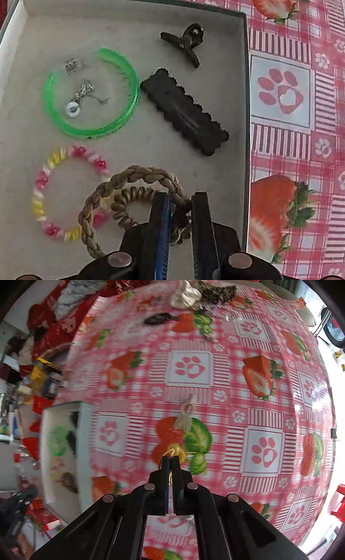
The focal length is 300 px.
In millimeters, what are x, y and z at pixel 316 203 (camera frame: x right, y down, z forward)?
(130, 59, 248)

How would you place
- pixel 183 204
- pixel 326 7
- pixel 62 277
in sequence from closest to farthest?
pixel 183 204, pixel 62 277, pixel 326 7

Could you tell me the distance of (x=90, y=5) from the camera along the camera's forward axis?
0.242 meters

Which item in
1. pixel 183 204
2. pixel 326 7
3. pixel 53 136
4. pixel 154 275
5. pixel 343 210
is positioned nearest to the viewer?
pixel 154 275

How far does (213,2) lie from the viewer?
11.11 inches

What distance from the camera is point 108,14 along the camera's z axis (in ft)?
0.828

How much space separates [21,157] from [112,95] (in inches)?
3.59

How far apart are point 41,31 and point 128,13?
84 mm

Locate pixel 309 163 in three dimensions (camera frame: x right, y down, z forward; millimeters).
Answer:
(124, 23, 255)

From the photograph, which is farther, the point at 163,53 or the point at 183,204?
the point at 163,53

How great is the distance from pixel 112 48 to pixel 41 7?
8.1cm

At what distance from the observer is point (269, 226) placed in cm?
24.0

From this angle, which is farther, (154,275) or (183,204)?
(183,204)

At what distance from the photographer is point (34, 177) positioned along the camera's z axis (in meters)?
0.220

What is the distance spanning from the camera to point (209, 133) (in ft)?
0.781

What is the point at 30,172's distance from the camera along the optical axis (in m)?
0.220

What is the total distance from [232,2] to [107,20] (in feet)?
0.424

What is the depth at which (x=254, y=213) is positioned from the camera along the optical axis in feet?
0.788

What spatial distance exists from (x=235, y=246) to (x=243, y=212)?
0.119 meters

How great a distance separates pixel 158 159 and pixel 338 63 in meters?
0.220

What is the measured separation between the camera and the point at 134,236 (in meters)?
0.097

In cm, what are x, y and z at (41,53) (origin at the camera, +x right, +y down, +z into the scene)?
(-11.9, -7.7, 24.5)

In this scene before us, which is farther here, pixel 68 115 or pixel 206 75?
pixel 206 75
